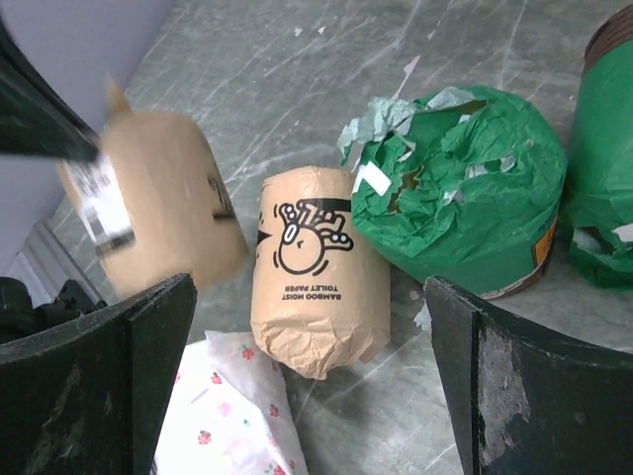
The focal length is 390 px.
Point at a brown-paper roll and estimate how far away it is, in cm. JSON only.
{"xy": [321, 291], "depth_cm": 25.5}
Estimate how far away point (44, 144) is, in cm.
25.3
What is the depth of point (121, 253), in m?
0.268
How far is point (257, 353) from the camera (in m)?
0.302
